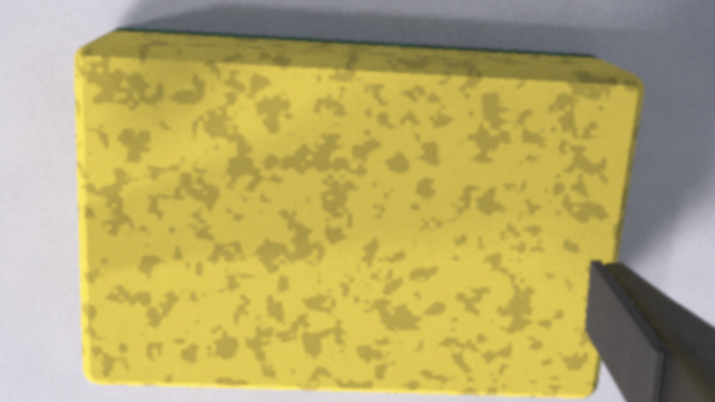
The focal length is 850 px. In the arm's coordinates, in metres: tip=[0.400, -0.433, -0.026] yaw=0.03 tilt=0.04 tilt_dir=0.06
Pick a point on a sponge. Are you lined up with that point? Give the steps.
Sponge: at (346, 212)
Where the gripper would land: (294, 249)
Error right in the image: about 0.009 m
Error up in the image: about 0.007 m
Image right, in the arm's axes = (cos(yaw), sin(yaw)) = (cos(0.03), sin(0.03)) = (1.000, 0.030)
Image up, in the arm's axes = (-sin(yaw), cos(yaw)) = (-0.030, 1.000)
Move = error right * image right + error up * image up = 0.009 * (1.000, 0.030) + 0.007 * (-0.030, 1.000) = (0.009, 0.007) m
Target = tip + move = (0.400, -0.433) + (0.009, 0.007) = (0.409, -0.426) m
Length of the move = sqrt(0.009^2 + 0.007^2) = 0.011 m
Lined up (within 0.02 m)? 0.011 < 0.02, so yes
